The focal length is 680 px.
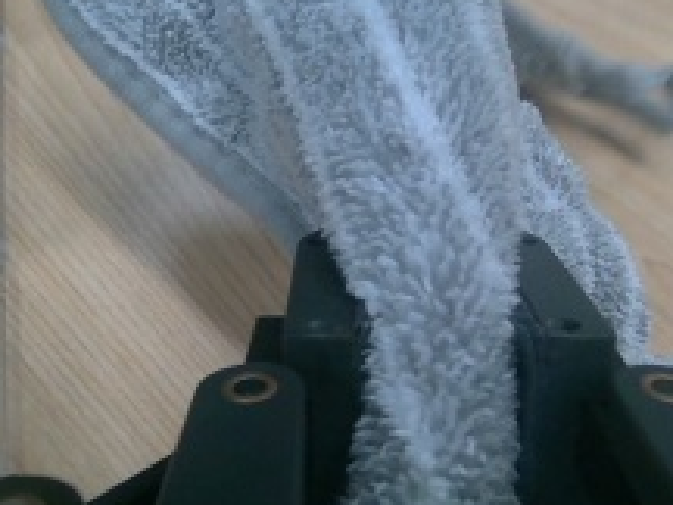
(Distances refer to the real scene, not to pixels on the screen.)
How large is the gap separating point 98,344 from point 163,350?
0.02 m

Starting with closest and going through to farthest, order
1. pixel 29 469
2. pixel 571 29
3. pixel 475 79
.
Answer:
pixel 475 79
pixel 29 469
pixel 571 29

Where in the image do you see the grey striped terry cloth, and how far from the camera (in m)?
(350, 54), 0.092 m

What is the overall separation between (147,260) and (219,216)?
23 mm

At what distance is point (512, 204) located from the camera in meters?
0.09

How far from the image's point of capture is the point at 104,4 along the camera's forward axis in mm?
134

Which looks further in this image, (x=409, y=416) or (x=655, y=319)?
(x=655, y=319)

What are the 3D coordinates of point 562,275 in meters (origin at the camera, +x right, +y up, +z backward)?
(0.030, -0.003, -0.089)

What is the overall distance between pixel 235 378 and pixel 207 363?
10.9cm

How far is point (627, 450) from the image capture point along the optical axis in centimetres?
6.4

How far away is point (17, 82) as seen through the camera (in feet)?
0.72

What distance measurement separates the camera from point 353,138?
0.295ft

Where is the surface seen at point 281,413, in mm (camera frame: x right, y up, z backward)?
(-5, -16, -68)

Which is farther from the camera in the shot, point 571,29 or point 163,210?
point 571,29

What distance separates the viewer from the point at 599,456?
0.231 ft

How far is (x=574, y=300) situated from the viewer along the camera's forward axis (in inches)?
3.24

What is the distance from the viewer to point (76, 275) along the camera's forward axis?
0.19m
